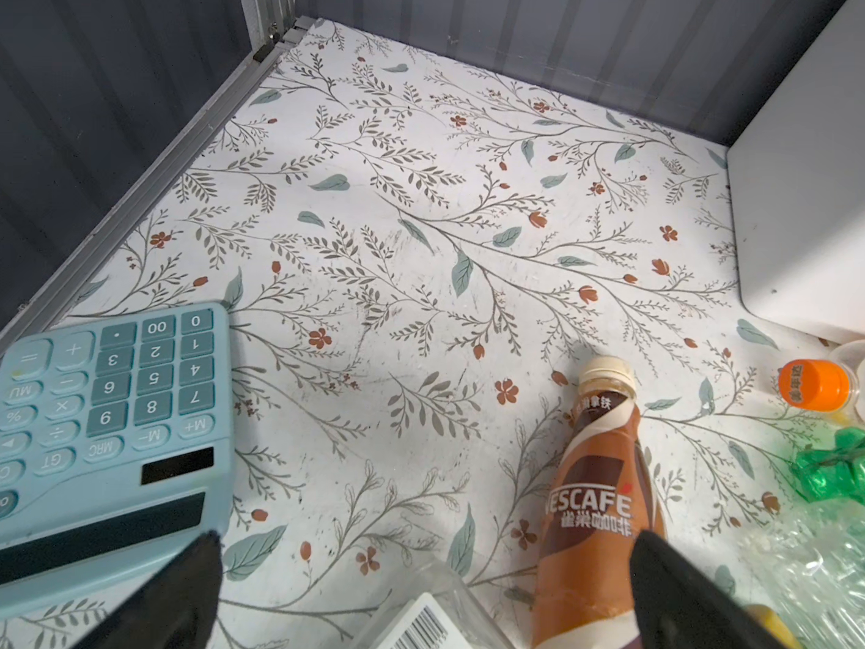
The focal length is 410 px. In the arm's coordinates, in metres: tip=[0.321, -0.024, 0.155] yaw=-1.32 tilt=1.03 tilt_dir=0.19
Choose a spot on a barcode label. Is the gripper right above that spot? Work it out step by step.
Barcode label: at (409, 644)
Going straight down, the gripper lands at: (391, 581)
Offset right in the picture ≈ 0.006 m
Offset up in the picture ≈ -0.022 m
Picture right, in the arm's axes = (cos(yaw), sin(yaw)) = (cos(-1.32), sin(-1.32)) = (0.248, -0.969)
Picture up, in the arm's axes = (-sin(yaw), cos(yaw)) = (0.969, 0.248)
Move = offset right × picture right + offset up × picture up = 0.006 × (0.248, -0.969) + (-0.022) × (0.969, 0.248) = (-0.020, -0.011) m
New position = tip + move = (0.321, -0.024) + (-0.020, -0.011) = (0.301, -0.035) m
Distance to move = √((-0.020)² + (-0.011)²) = 0.023 m
Lined up (within 0.02 m)? 0.023 ≥ 0.02, so no
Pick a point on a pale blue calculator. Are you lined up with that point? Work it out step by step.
Pale blue calculator: at (91, 444)
Going straight down, the gripper lands at: (391, 581)
Offset right in the picture ≈ -0.153 m
Offset up in the picture ≈ 0.055 m
Picture right, in the arm's axes = (cos(yaw), sin(yaw)) = (cos(-1.32), sin(-1.32)) = (0.248, -0.969)
Picture up, in the arm's axes = (-sin(yaw), cos(yaw)) = (0.969, 0.248)
Move = offset right × picture right + offset up × picture up = -0.153 × (0.248, -0.969) + 0.055 × (0.969, 0.248) = (0.015, 0.162) m
New position = tip + move = (0.321, -0.024) + (0.015, 0.162) = (0.336, 0.138) m
Distance to move = √(0.015² + 0.162²) = 0.163 m
Lined up (within 0.02 m)? 0.163 ≥ 0.02, so no
